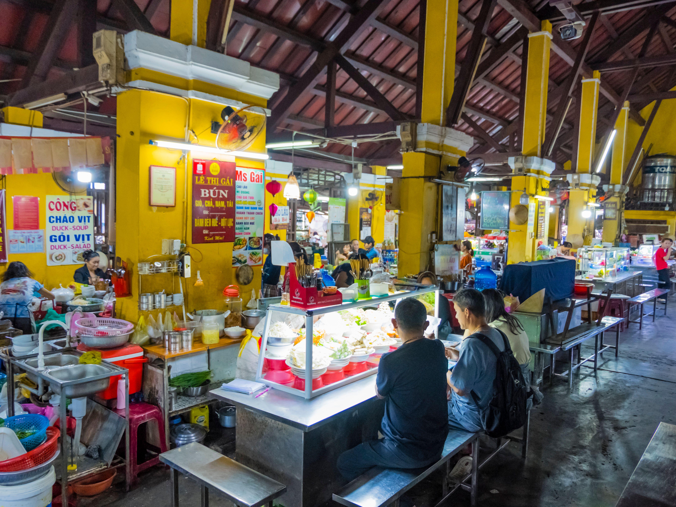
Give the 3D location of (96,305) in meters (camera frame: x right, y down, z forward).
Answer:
(-3.31, 0.71, 6.25)

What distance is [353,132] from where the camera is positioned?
906 centimetres

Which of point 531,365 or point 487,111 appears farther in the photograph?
point 487,111

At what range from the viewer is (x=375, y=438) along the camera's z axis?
4.12m

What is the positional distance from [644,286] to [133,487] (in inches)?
533

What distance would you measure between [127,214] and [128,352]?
1.44m

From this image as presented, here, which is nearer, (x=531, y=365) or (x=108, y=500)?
(x=108, y=500)

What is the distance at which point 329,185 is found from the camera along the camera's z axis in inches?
702

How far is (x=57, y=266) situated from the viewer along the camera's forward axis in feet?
26.2

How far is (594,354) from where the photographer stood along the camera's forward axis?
711 centimetres

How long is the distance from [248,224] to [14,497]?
3545mm

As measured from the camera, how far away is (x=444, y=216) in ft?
25.5

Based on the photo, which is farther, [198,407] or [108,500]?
[198,407]

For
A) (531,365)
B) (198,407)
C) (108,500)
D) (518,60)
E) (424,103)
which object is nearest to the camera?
(108,500)

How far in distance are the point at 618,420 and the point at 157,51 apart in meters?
6.50

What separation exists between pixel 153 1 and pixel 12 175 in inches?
143

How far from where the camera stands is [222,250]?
5469 mm

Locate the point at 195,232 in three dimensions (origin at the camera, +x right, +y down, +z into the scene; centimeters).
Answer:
(-160, -24, 513)

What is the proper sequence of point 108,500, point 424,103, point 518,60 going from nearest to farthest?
point 108,500
point 424,103
point 518,60

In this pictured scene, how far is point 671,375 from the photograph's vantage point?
6.97 metres

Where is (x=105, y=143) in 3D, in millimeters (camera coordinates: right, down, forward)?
(-2511, -1187, 4923)

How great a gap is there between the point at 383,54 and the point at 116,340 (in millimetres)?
9459

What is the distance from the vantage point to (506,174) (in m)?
15.1
